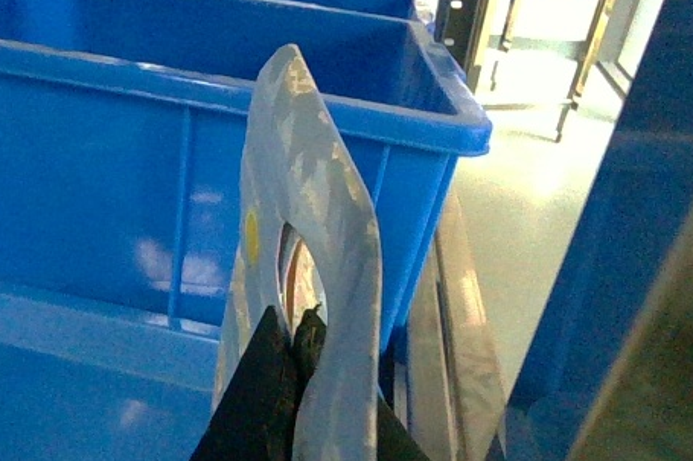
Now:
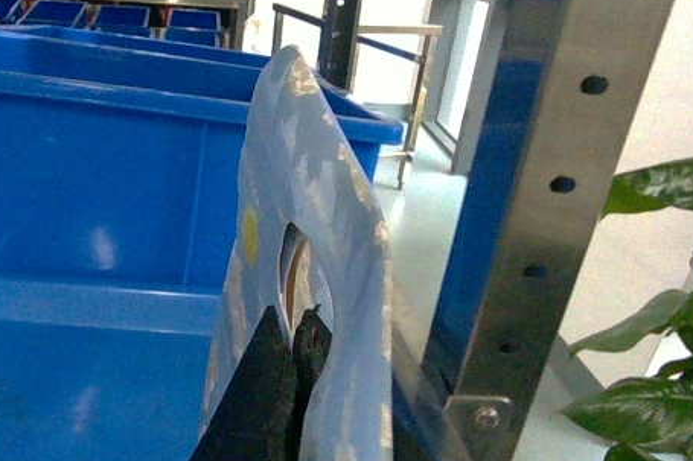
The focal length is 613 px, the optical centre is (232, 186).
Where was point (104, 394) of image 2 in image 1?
[12, 448]
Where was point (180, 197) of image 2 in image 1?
[143, 201]
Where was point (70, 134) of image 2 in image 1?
[7, 115]
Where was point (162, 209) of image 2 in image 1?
[122, 213]
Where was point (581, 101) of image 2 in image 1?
out of view
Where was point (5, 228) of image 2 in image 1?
out of view
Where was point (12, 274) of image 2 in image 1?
out of view
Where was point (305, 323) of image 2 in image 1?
on the gripper
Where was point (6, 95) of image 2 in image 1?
out of view
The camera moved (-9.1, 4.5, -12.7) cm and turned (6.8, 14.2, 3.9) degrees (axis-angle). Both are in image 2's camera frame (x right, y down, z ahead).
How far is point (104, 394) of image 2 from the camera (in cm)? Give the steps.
Match in image 1: (12, 448)
Lens distortion: small
Corrected for the turn = (12, 448) rotated by (-6.8, -14.2, -3.9) degrees = (-178, 607)
Disparity in x = -178 - 104 = -282 px
Pixels from centre = -178 - 232 = -410 px
Depth = (focal length × move right - pixels from centre × move ahead) / disparity = (613 × (-9.1) - (-410) × (-12.7)) / (-282) = (-5578.3 - 5207) / (-282) = -10785.3 / (-282) = 38.2 cm
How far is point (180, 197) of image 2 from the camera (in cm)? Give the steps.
Match in image 1: (143, 201)
Lens distortion: small
Corrected for the turn = (143, 201) rotated by (-6.8, -14.2, -3.9) degrees = (-19, 290)
Disparity in x = -19 - 180 = -199 px
Pixels from centre = -19 - 232 = -251 px
Depth = (focal length × move right - pixels from centre × move ahead) / disparity = (613 × (-9.1) - (-251) × (-12.7)) / (-199) = (-5578.3 - 3187.7) / (-199) = -8766 / (-199) = 44.1 cm
